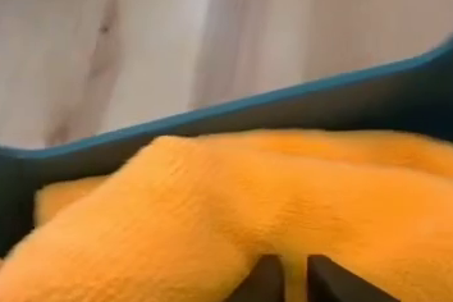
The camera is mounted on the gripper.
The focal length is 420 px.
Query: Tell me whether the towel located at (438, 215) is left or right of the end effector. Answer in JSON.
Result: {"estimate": "right"}
